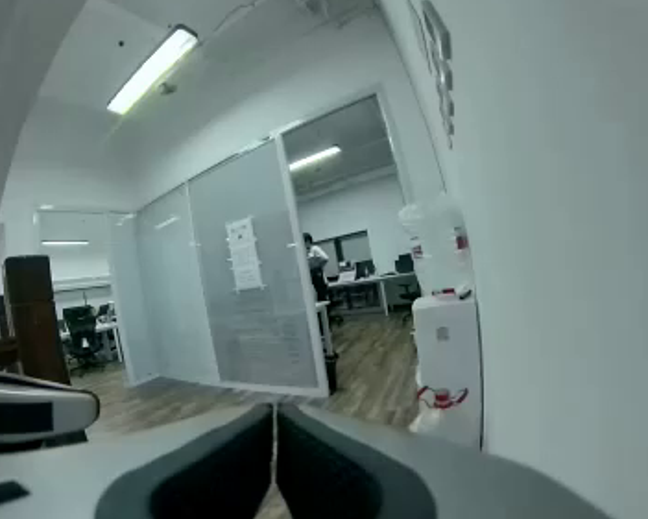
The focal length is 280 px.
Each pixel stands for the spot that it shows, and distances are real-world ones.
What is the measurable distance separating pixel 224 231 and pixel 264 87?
1.485 meters

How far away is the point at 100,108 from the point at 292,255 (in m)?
3.359

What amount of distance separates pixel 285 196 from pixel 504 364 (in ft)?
6.885

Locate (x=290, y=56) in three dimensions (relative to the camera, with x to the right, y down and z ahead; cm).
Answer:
(-25.3, -191.3, 229.9)

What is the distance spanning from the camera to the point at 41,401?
10.3 cm

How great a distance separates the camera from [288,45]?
7.545ft

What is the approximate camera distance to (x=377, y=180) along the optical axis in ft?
17.285

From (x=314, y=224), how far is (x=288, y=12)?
13.440 ft

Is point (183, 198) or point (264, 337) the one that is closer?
point (264, 337)

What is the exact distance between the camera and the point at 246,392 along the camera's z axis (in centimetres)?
257.2

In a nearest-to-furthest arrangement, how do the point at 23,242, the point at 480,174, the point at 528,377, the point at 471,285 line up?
the point at 528,377 < the point at 480,174 < the point at 471,285 < the point at 23,242

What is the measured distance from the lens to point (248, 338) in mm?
2610

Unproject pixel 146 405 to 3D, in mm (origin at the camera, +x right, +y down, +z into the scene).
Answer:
(-1794, 1526, 2305)

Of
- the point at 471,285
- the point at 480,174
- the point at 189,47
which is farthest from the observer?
the point at 189,47

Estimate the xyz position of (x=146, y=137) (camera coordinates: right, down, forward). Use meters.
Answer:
(-2.383, -1.729, 3.199)

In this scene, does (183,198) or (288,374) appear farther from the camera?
(183,198)

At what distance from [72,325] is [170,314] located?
2.347m

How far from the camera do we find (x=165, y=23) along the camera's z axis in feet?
6.348

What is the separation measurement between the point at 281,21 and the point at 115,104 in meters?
1.762

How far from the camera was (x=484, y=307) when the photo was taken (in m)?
0.959

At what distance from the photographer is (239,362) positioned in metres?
2.678

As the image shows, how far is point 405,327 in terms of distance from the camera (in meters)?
4.232
